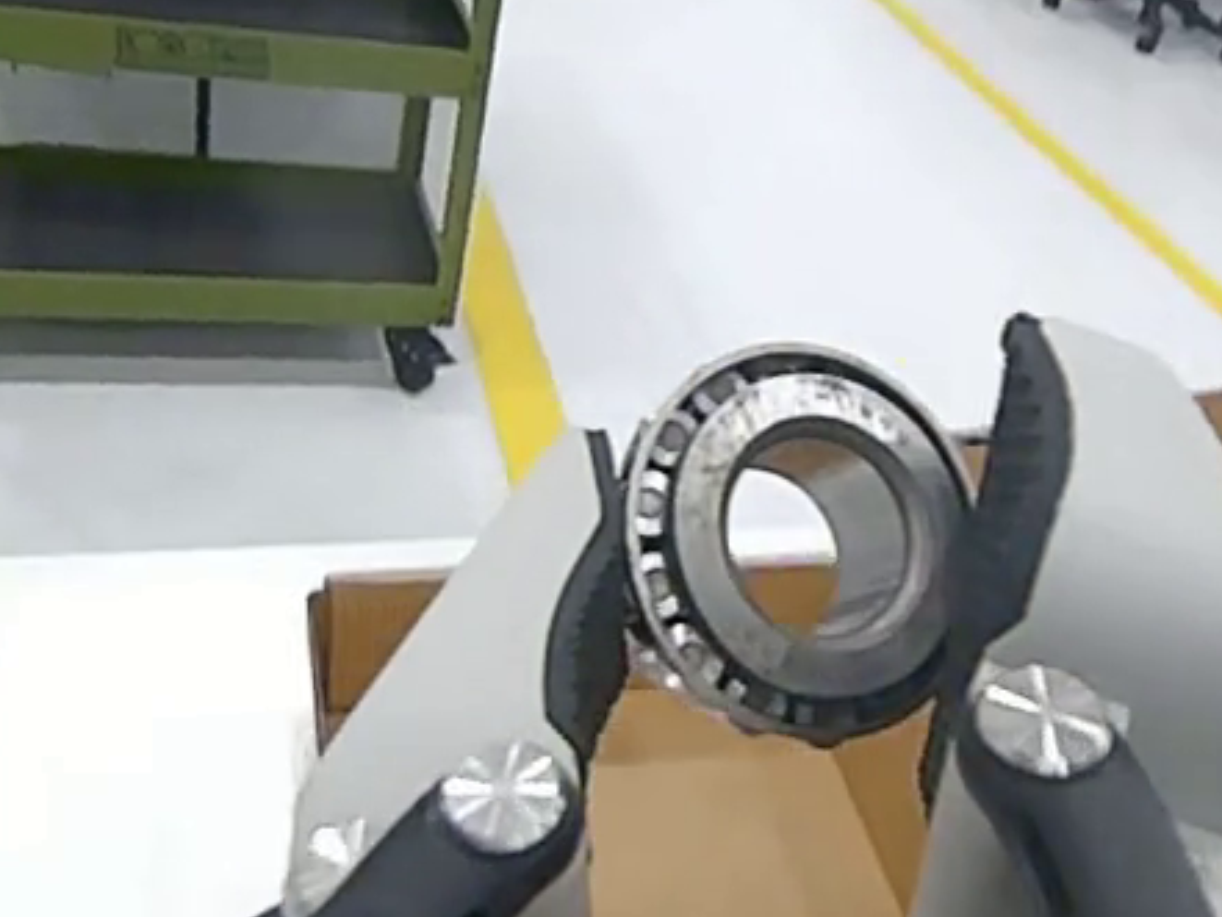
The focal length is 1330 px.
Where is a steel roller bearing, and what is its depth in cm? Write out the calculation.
Pixel: (829, 425)
Endpoints: (759, 729), (818, 351)
Size in the image = √((818 − 759)² + (729 − 351)²) = 383 px
Real size ≈ 3.5 cm
Distance = focal length × real size / size in the image = 1330 × 3.5 / 383 = 12.2 cm
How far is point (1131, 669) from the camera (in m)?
0.093
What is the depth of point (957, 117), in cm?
268.6
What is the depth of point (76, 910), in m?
0.430
